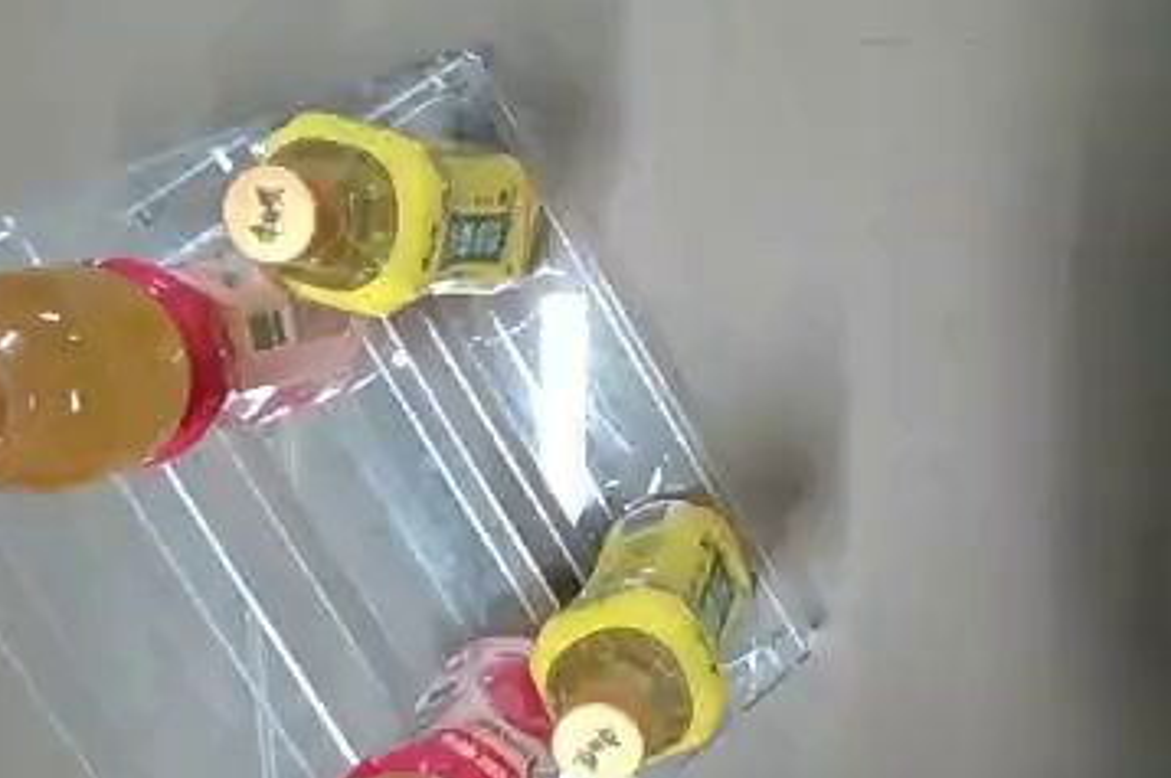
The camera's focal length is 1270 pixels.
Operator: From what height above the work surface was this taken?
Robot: 58.5 cm
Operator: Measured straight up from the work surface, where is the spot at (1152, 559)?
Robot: 0.0 cm
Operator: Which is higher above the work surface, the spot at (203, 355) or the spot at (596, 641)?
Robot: The spot at (203, 355)
